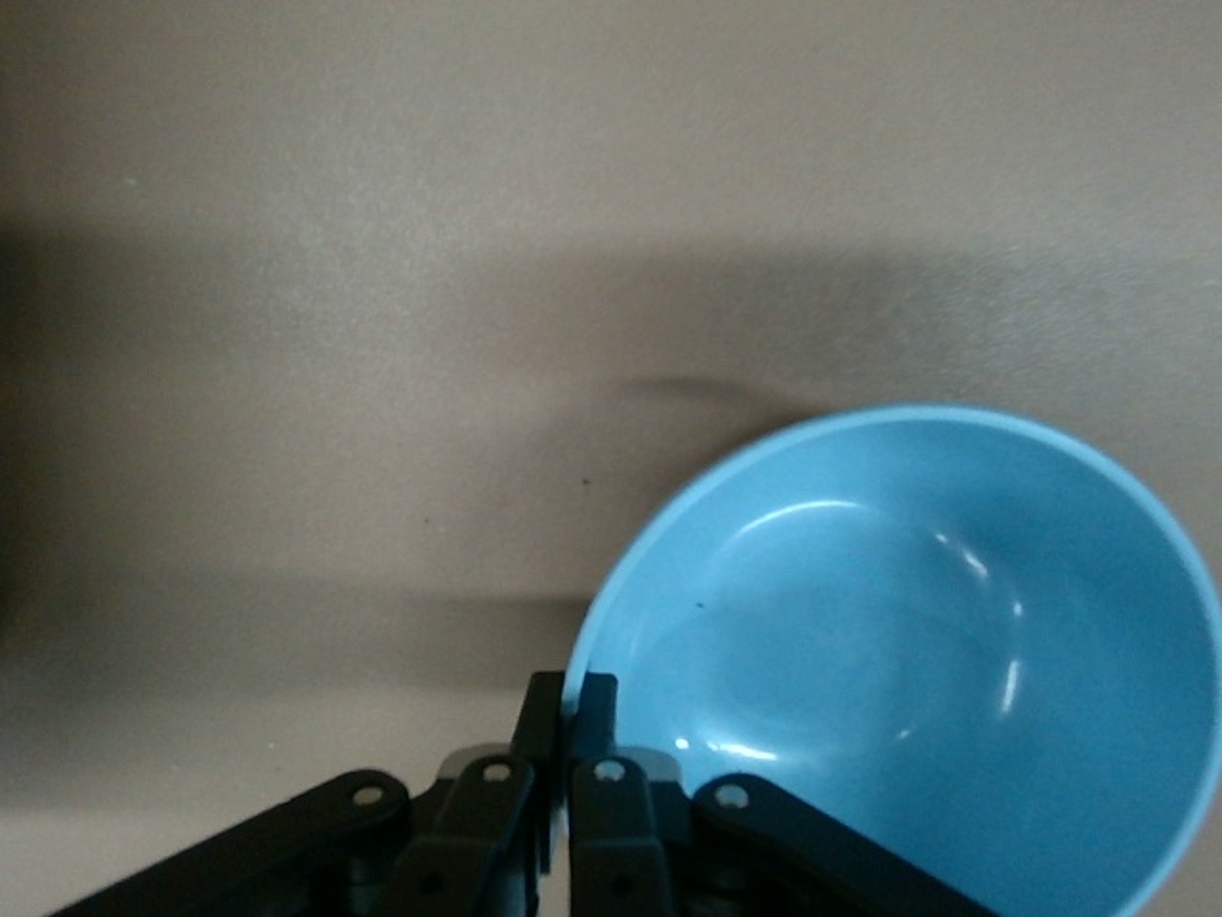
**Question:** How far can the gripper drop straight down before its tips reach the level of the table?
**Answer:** 2.6 centimeters

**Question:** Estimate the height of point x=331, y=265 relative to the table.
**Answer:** 0.0 centimeters

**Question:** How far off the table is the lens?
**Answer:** 17.2 centimeters

